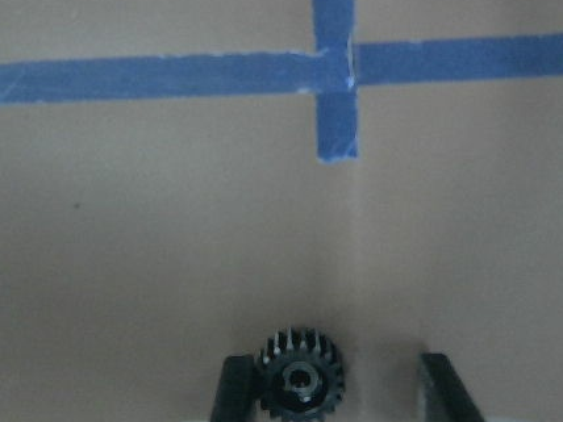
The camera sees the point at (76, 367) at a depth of 159 mm.
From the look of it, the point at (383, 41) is 141 mm from the camera.
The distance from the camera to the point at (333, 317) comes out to 155 mm.
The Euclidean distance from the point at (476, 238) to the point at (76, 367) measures 106 mm.
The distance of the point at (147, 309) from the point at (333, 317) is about 47 mm.
